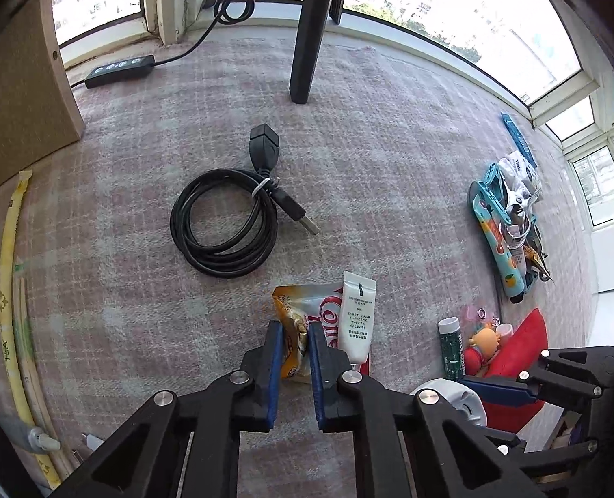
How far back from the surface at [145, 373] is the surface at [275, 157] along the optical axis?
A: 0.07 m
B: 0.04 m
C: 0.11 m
B: 0.04 m
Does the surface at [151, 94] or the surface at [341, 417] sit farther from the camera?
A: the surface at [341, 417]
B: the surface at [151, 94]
B: the surface at [151, 94]
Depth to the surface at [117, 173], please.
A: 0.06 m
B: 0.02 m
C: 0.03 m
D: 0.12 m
D: 0.12 m
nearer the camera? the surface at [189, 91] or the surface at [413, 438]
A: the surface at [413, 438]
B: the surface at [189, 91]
A: the surface at [413, 438]
